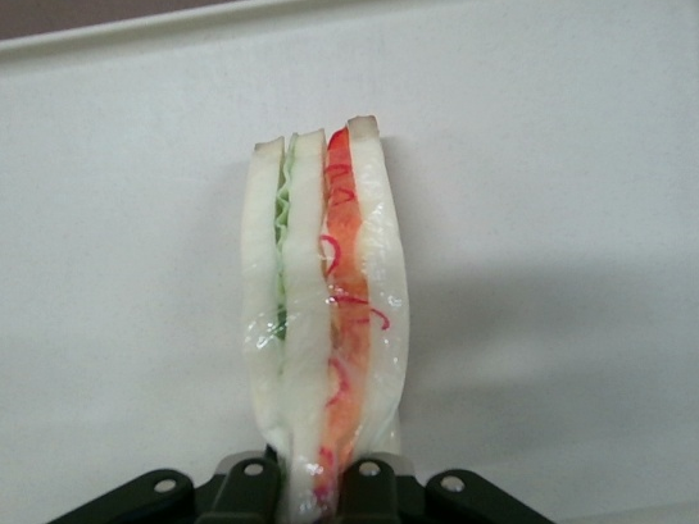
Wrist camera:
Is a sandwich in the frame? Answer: Yes
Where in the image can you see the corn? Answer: The camera can't see the corn from here.
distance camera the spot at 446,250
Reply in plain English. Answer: 215 mm or so.
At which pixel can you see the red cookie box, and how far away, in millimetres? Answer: I don't see the red cookie box anywhere in the frame.
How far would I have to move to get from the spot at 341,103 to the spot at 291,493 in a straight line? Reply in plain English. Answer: Straight line: 154 mm.
